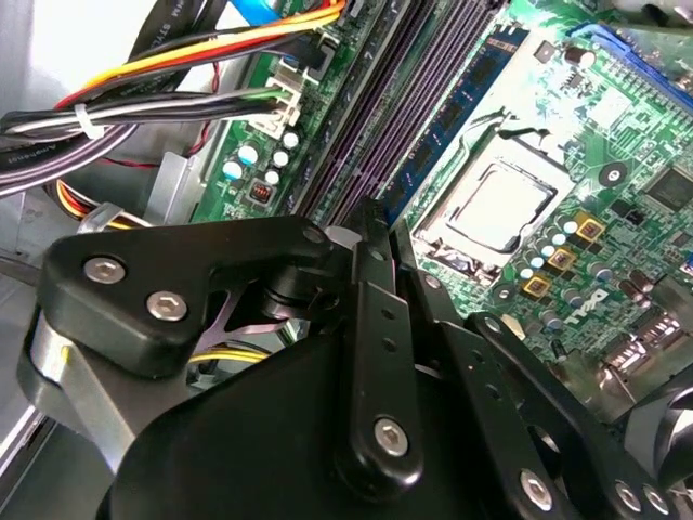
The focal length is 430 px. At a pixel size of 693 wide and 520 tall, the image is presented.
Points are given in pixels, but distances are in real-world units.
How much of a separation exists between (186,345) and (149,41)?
0.280 feet

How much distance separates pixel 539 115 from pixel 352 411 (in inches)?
6.05

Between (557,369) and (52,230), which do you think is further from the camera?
(557,369)

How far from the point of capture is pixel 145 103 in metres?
0.12

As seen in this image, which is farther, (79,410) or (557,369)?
(557,369)

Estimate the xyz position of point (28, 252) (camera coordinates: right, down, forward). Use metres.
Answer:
(-0.117, -0.001, 0.157)

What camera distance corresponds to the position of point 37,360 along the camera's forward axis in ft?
0.26

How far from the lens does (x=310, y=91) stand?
166mm

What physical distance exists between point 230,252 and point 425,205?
0.12 m

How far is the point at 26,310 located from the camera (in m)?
0.14

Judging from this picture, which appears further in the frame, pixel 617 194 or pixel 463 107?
pixel 617 194

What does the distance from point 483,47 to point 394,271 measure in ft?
0.27

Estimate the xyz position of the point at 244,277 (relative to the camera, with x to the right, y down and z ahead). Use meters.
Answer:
(-0.023, 0.005, 0.100)

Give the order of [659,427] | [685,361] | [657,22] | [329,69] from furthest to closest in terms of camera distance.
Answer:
[685,361]
[659,427]
[329,69]
[657,22]

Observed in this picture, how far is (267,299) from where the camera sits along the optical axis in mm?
112

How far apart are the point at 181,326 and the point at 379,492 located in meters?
0.04

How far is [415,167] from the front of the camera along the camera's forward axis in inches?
6.27

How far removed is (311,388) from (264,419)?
0.01 meters

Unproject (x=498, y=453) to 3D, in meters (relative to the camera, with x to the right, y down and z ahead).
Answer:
(0.026, 0.033, 0.072)

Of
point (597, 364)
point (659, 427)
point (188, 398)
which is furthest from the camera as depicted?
point (597, 364)

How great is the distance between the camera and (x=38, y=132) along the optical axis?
0.12 m

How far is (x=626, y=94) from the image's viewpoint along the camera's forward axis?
168mm

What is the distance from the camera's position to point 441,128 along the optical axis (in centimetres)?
15.3
